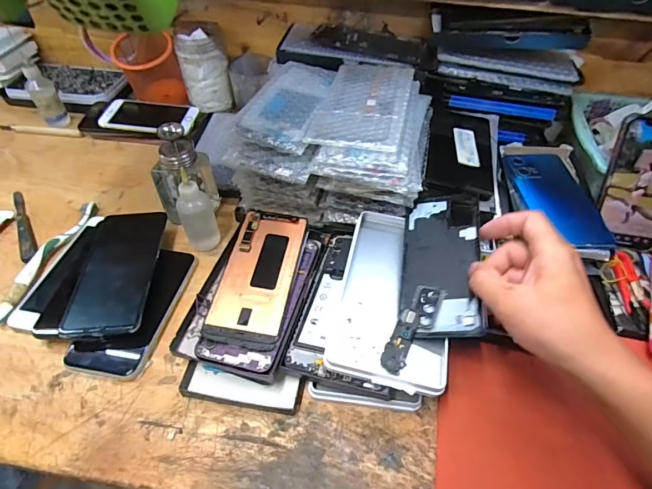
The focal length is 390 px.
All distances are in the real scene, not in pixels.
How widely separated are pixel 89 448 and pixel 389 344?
26.2cm

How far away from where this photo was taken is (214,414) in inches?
13.50

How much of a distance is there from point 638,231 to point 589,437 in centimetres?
25.9

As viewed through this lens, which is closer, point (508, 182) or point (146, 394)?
point (146, 394)

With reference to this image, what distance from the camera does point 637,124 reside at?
43.3 centimetres

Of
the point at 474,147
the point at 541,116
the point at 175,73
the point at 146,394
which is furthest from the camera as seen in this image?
the point at 175,73

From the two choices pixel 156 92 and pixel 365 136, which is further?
pixel 156 92

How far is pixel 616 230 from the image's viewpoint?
464 mm

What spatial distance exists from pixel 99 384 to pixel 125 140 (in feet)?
1.222

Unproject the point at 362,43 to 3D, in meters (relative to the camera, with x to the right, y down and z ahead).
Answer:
(0.048, -0.259, 0.510)

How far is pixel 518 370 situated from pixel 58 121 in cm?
69.8

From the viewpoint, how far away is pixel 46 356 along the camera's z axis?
371mm

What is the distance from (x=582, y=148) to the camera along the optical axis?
0.506 m

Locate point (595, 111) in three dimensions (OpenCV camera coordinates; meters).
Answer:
(0.394, -0.194, 0.577)

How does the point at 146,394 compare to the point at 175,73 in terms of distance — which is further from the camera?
the point at 175,73

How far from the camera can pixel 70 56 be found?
0.643 meters

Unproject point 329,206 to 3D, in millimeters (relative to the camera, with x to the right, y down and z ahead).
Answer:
(4, -42, 441)

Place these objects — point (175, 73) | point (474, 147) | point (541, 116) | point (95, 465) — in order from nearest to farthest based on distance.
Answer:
point (95, 465)
point (474, 147)
point (541, 116)
point (175, 73)

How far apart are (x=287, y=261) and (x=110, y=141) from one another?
0.366 meters

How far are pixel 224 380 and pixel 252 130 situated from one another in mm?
244

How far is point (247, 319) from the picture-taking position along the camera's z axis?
36.8 centimetres

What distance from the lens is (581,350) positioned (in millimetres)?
270

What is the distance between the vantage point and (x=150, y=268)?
16.11 inches
